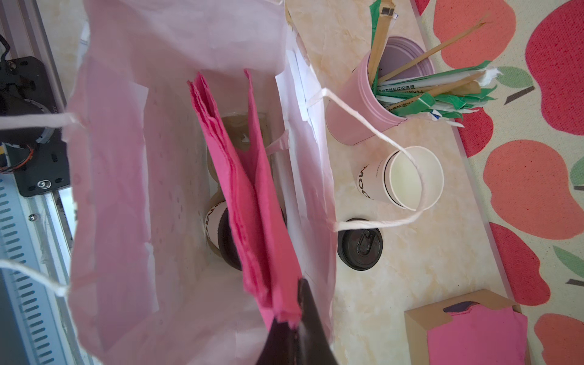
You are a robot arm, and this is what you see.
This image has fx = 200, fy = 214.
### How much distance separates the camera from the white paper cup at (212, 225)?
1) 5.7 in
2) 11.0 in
2

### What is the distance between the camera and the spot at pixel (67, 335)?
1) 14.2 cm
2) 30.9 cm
2

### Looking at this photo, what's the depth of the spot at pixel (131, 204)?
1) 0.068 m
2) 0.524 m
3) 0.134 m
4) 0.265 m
3

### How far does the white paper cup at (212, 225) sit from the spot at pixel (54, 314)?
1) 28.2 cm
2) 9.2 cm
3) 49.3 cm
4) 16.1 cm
1

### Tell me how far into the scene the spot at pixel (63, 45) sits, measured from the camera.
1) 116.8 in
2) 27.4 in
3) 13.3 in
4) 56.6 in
3

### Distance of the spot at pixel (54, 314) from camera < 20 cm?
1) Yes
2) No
2

